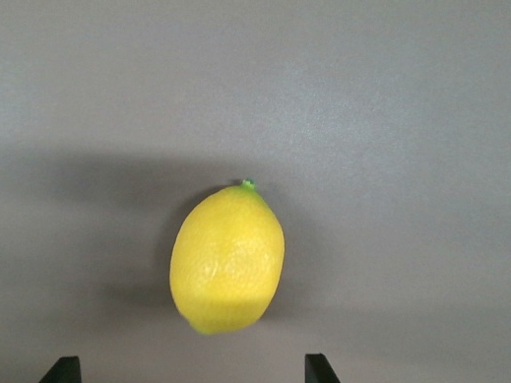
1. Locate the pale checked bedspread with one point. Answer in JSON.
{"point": null}
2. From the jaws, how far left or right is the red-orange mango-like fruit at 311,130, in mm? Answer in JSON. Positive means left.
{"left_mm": null}
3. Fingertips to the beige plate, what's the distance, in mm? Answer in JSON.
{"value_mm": null}
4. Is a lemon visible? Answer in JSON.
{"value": true}
